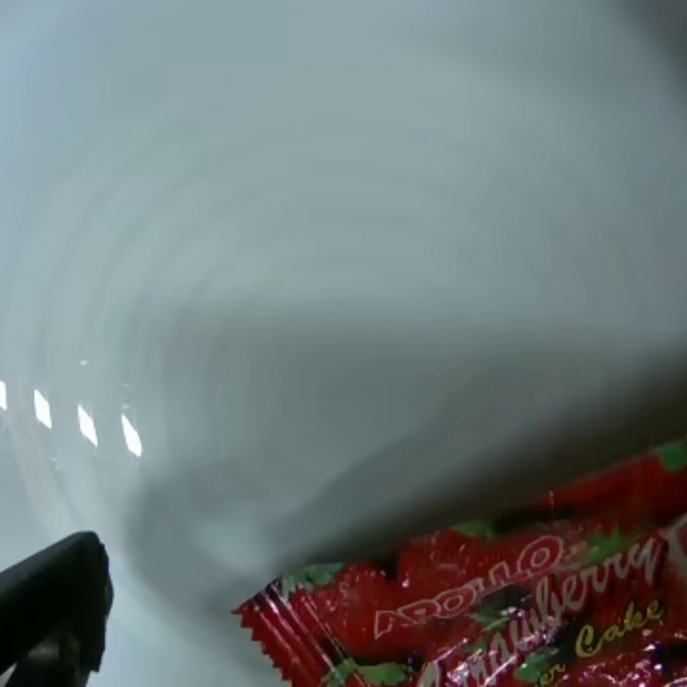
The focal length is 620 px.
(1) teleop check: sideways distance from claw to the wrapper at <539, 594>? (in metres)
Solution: 0.020 m to the right
